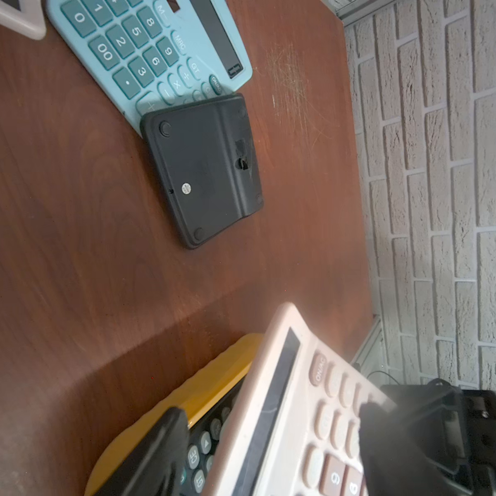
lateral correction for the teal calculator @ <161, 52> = Left.
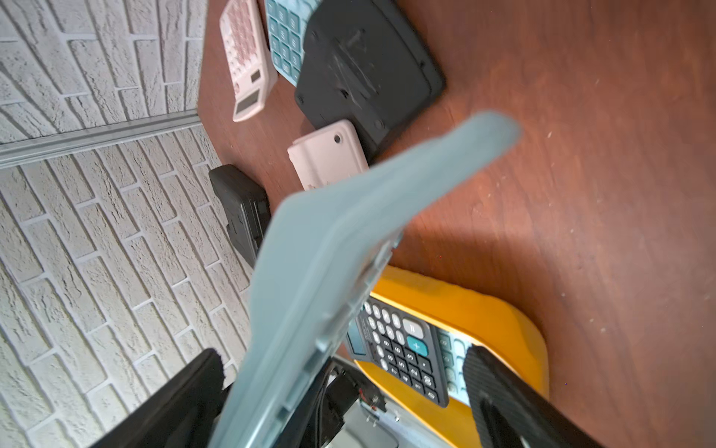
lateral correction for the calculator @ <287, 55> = Left.
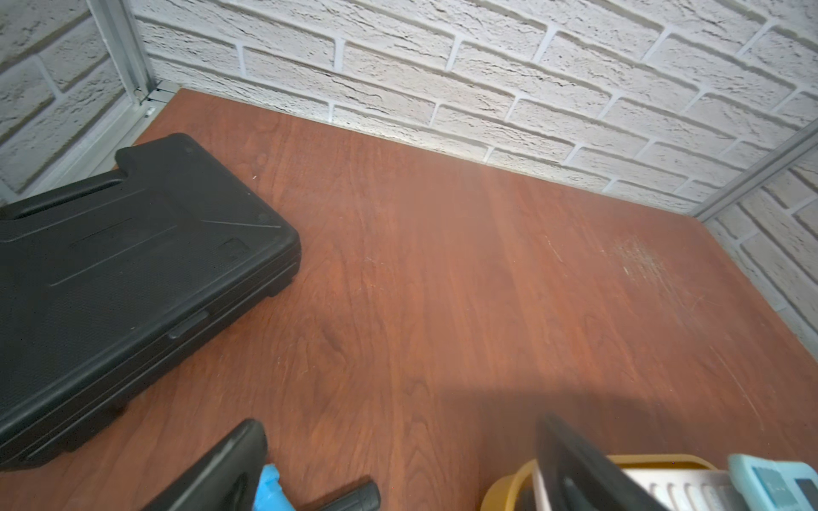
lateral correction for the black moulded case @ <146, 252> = Left.
